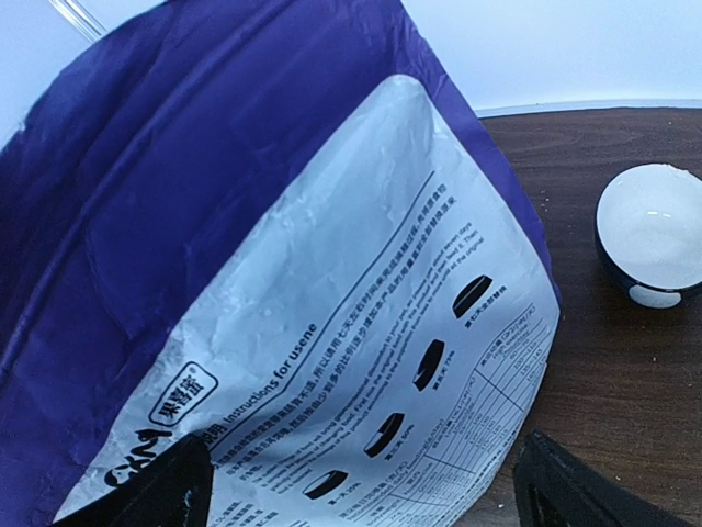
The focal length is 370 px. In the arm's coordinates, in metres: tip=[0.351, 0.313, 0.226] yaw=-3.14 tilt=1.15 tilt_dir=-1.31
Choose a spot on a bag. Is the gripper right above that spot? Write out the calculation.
Bag: pixel (274, 246)
Where the gripper would land: (421, 470)
Error right in the image ≈ 0.009 m, ignoring height (the point only appears left of the landing spot because of the viewpoint)
Error up in the image ≈ 0.035 m
Image right, in the arm's axes = (cos(yaw), sin(yaw)) = (cos(-3.14), sin(-3.14)) = (-1.000, -0.002)
Image up, in the arm's axes = (-sin(yaw), cos(yaw)) = (0.002, -1.000)
Move = error right * image right + error up * image up = 0.009 * (-1.000, -0.002) + 0.035 * (0.002, -1.000) = (-0.009, -0.035) m
New position = tip + move = (0.351, 0.313) + (-0.009, -0.035) = (0.342, 0.278) m
Length of the move = sqrt((-0.009)^2 + (-0.035)^2) = 0.036 m
Lined up (within 0.02 m)? 0.036 >= 0.02, so no
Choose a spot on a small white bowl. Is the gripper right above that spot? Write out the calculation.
Small white bowl: pixel (649, 208)
Where the gripper would land: (421, 470)
Error right in the image ≈ 0.179 m
Error up in the image ≈ 0.166 m
Image right, in the arm's axes = (cos(yaw), sin(yaw)) = (cos(-3.14), sin(-3.14)) = (-1.000, -0.002)
Image up, in the arm's axes = (-sin(yaw), cos(yaw)) = (0.002, -1.000)
Move = error right * image right + error up * image up = 0.179 * (-1.000, -0.002) + 0.166 * (0.002, -1.000) = (-0.179, -0.166) m
New position = tip + move = (0.351, 0.313) + (-0.179, -0.166) = (0.172, 0.147) m
Length of the move = sqrt((-0.179)^2 + (-0.166)^2) = 0.244 m
Lined up (within 0.02 m)? 0.244 >= 0.02, so no
